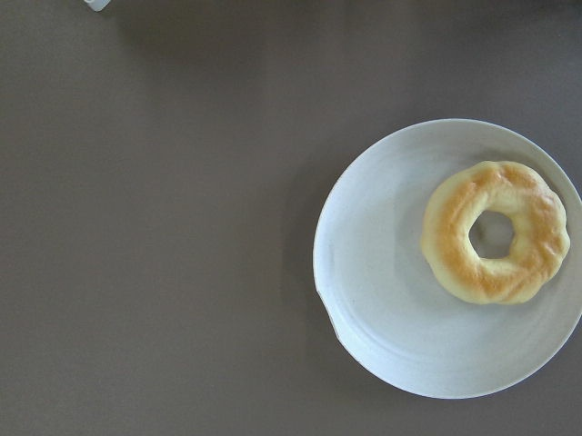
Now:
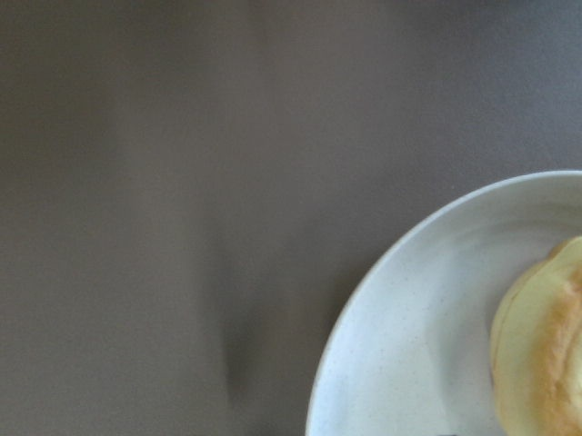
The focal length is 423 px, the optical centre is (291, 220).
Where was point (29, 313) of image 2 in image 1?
[200, 140]
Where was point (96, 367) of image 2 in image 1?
[225, 174]
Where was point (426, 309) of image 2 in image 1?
[397, 185]
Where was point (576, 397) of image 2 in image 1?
[460, 235]
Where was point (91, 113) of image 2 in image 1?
[251, 49]
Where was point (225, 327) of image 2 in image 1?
[291, 170]
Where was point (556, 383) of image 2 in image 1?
[450, 224]
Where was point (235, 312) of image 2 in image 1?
[298, 164]
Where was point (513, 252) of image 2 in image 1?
[453, 167]
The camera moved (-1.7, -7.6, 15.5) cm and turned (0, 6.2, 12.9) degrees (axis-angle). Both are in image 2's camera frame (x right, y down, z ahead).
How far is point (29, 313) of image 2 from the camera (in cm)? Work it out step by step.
Match in image 1: (200, 140)
Lens distortion: small
Corrected for the turn = (200, 140) rotated by (0, -6.2, -12.9) degrees = (135, 166)
Disparity in y = 166 - 313 = -147 px
Pixels from centre = 166 - 220 = -54 px
Depth = (focal length * move down - pixels from centre * move ahead) / disparity = (423 * (-7.6) - (-54) * 15.5) / (-147) = (-3214.8 - (-837)) / (-147) = -2377.8 / (-147) = 16.2 cm
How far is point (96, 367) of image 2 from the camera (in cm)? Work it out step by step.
Match in image 1: (225, 174)
Lens distortion: small
Corrected for the turn = (225, 174) rotated by (0, -6.2, -12.9) degrees = (169, 194)
Disparity in y = 194 - 367 = -173 px
Pixels from centre = 194 - 220 = -26 px
Depth = (focal length * move down - pixels from centre * move ahead) / disparity = (423 * (-7.6) - (-26) * 15.5) / (-173) = (-3214.8 - (-403)) / (-173) = -2811.8 / (-173) = 16.3 cm
